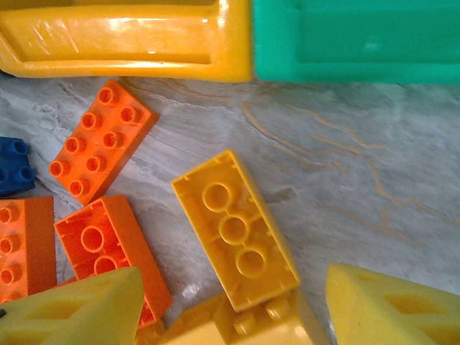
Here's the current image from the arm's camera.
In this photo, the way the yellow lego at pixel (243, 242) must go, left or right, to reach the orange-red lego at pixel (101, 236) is left.
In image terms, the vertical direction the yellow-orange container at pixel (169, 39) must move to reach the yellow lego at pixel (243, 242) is down.
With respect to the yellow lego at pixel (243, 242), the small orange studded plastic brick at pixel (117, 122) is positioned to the left in the frame.
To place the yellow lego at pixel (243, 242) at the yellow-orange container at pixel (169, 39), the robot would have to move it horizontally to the left in the image.
